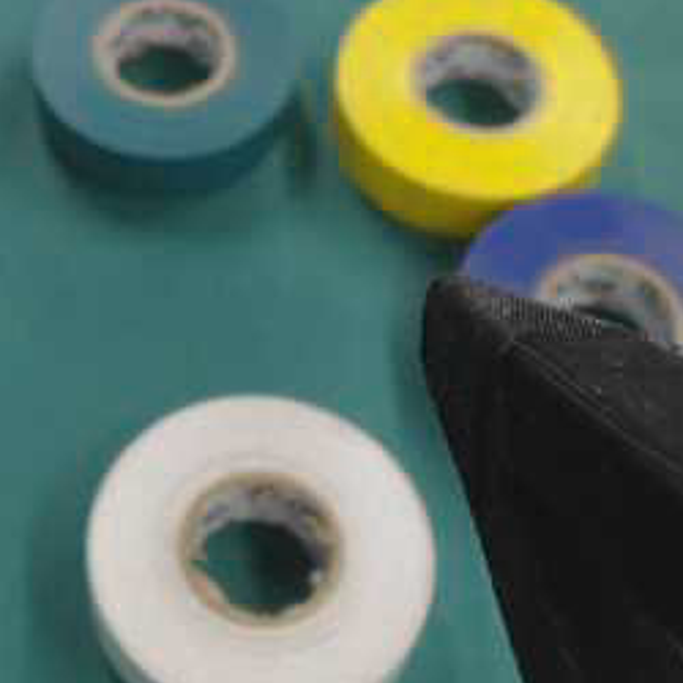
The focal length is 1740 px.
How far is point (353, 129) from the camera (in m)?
0.453
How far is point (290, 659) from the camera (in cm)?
36.9
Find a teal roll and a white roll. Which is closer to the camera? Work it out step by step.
Teal roll: pixel (165, 61), depth: about 48.4 cm
White roll: pixel (239, 676), depth: about 36.8 cm
Comparison: 36.8 < 48.4
Answer: white roll
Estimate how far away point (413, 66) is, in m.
0.463
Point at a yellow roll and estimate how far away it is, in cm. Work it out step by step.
Pixel: (438, 173)
Endpoints: (341, 151), (597, 41)
Apparent size = sqrt((597 - 341)^2 + (151 - 41)^2) = 279 px
Real size: about 7.7 cm
Depth = focal length * real size / apparent size = 1740 * 7.7 / 279 = 48.0 cm
